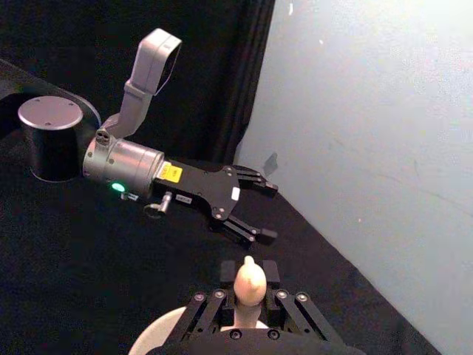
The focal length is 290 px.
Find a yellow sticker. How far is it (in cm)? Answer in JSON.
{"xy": [170, 173], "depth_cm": 33.4}
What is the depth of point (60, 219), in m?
0.42
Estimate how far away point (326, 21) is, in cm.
65.2
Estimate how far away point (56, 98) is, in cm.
31.6
